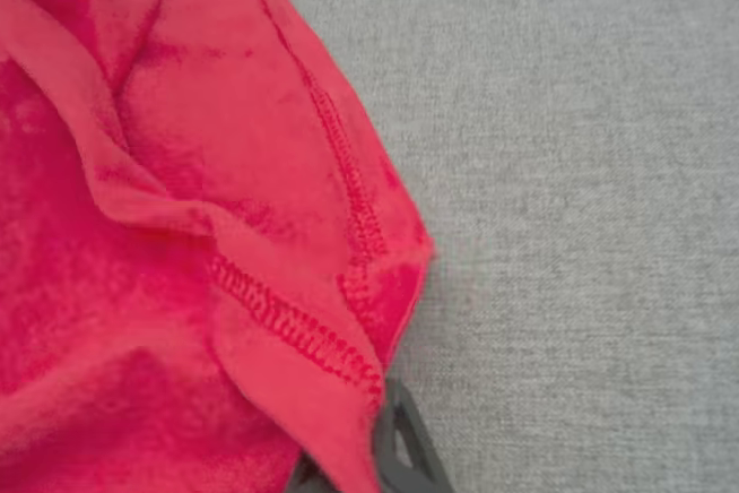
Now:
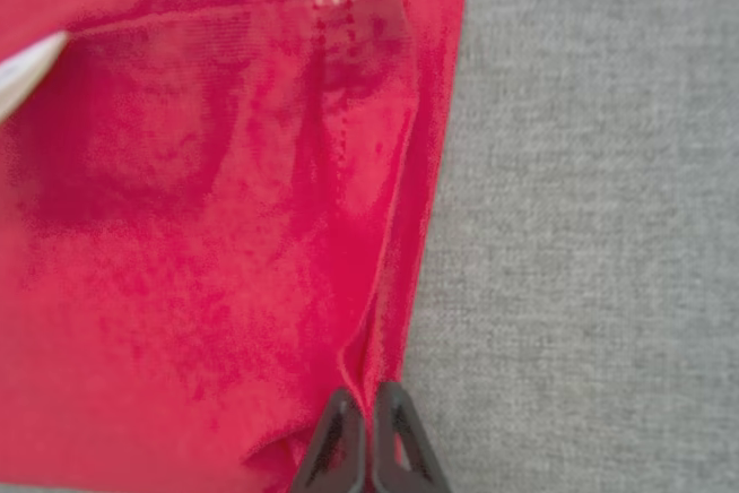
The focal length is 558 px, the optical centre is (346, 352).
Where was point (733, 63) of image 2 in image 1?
[736, 445]
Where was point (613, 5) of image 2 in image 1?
[623, 384]
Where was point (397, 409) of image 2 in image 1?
on the gripper
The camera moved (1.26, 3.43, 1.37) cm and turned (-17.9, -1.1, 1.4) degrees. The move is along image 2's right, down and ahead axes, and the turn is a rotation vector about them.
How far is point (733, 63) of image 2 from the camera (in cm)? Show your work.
In image 1: (736, 445)
Lens distortion: too large to triangulate
Estimated depth ≈ 10.0 cm
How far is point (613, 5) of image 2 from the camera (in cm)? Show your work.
In image 1: (623, 384)
Lens distortion: too large to triangulate
Estimated depth ≈ 10.6 cm
